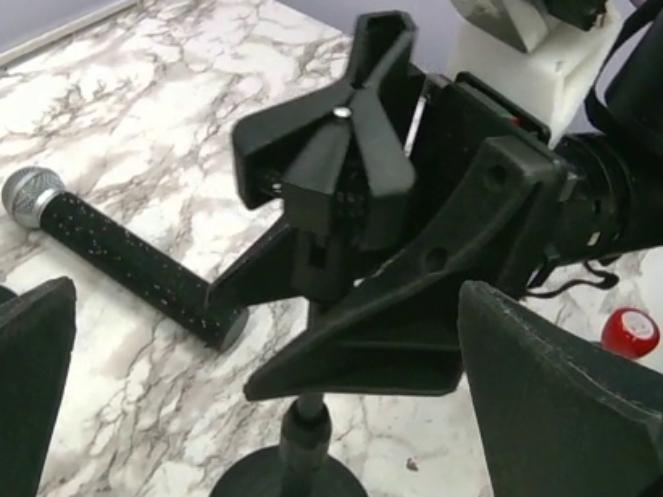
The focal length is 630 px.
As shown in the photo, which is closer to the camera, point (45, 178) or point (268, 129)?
point (268, 129)

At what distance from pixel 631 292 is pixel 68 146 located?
54.6 cm

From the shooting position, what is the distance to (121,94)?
661 millimetres

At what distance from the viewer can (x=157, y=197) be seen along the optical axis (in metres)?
0.571

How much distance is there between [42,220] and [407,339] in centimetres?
37.5

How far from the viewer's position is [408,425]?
467 millimetres

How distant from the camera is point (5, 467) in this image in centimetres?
11.1

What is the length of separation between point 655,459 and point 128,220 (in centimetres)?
52.5

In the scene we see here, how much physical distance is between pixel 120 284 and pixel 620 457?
47.1 cm

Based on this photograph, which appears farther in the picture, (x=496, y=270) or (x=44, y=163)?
(x=44, y=163)

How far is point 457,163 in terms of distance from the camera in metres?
0.229

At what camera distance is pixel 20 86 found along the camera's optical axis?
0.645 m

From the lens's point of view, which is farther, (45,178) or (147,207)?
(147,207)

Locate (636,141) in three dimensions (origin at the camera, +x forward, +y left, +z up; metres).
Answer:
(0.247, -0.117, 0.041)

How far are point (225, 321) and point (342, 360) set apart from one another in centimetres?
24.8

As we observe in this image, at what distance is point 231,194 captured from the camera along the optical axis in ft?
1.934

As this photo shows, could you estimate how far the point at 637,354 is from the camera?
18.26 inches

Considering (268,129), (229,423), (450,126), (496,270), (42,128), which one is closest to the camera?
(268,129)

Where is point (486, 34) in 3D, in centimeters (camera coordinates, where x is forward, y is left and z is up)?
(21.9, -5.4, 7.4)

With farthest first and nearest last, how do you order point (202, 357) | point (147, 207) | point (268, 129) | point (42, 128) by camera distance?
point (42, 128) → point (147, 207) → point (202, 357) → point (268, 129)

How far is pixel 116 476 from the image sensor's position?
0.408 metres

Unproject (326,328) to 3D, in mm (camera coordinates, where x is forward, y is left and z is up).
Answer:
(215, 2, -27)

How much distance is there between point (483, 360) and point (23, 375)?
0.299ft
